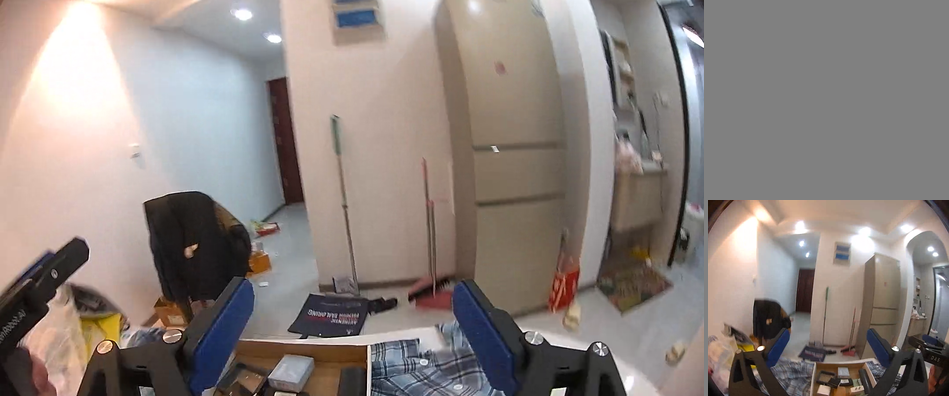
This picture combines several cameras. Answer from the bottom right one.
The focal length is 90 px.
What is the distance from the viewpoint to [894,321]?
119.0 centimetres

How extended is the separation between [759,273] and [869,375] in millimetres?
2295

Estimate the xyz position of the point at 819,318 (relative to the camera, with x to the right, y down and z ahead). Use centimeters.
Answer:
(-15.6, 31.6, 167.9)

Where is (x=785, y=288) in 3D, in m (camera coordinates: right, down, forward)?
(-1.542, -0.485, 3.085)

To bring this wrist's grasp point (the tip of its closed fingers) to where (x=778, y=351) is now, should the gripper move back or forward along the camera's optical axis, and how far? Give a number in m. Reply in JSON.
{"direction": "back", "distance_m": 0.053}

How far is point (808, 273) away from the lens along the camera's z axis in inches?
164.91

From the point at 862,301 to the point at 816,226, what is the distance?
5.943ft

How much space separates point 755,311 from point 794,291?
310.5cm

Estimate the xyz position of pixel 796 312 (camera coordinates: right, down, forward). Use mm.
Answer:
(-1505, 525, 4222)

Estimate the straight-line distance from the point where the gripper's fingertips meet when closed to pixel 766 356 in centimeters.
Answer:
9.2

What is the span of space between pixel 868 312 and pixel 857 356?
84.0 cm

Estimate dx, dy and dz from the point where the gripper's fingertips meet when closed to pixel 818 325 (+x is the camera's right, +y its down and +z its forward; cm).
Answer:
(-17.8, 39.8, 155.5)

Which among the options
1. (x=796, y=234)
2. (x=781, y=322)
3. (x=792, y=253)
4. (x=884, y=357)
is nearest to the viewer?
(x=884, y=357)

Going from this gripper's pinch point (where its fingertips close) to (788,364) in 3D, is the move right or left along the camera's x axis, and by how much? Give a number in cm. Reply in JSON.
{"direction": "left", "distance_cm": 17.5}

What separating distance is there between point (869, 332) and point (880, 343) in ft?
0.09

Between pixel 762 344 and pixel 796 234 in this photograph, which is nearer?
pixel 762 344

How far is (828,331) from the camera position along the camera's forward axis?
168.8 centimetres

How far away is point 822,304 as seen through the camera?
166.6 centimetres

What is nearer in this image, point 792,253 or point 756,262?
point 756,262

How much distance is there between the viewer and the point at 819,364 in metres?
0.34

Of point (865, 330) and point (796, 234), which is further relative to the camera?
point (796, 234)

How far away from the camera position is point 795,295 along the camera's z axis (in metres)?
4.25

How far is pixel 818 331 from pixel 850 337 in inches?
24.30

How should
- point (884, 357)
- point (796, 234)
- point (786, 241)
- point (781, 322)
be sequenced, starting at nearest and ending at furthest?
1. point (884, 357)
2. point (781, 322)
3. point (796, 234)
4. point (786, 241)

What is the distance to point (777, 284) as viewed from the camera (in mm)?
2473

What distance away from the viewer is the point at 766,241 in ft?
4.72

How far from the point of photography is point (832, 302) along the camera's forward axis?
166.2cm
